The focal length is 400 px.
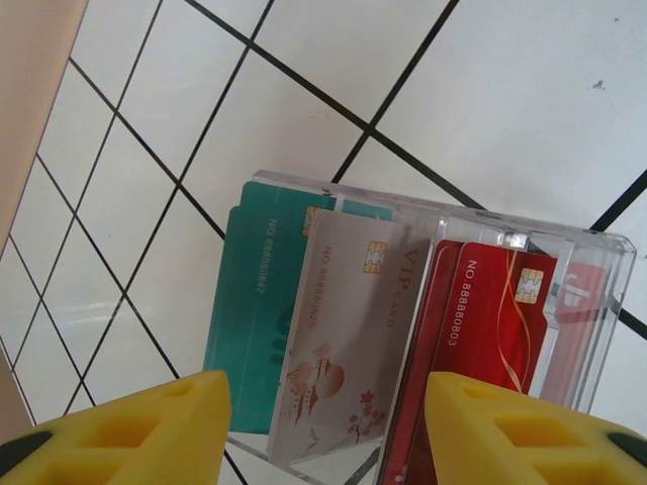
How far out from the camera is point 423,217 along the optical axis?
0.125m

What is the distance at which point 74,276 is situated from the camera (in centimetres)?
34.0

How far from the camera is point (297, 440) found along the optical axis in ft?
0.444

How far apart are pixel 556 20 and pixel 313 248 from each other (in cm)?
12.4

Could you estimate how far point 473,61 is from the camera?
0.532 feet

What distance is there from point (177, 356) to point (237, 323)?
145mm

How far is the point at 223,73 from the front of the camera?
242 millimetres

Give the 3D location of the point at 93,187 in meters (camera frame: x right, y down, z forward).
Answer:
(-0.186, -0.047, 0.324)

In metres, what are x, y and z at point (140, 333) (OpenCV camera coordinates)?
(-0.131, 0.064, 0.286)

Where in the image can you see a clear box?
(597, 253)

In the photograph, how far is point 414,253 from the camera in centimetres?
12.5

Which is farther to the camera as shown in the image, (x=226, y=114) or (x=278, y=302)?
(x=226, y=114)

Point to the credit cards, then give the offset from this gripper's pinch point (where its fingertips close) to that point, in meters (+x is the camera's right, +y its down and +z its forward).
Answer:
(349, 334), offset (0.008, -0.005, 0.037)

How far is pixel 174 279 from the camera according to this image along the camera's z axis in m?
0.265

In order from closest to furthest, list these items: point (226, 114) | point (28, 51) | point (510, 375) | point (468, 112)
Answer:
point (510, 375)
point (468, 112)
point (226, 114)
point (28, 51)

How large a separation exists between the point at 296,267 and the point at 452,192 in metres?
0.075

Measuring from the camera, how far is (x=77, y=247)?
0.339 metres

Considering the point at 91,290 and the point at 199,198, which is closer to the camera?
the point at 199,198

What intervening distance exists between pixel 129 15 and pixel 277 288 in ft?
0.914
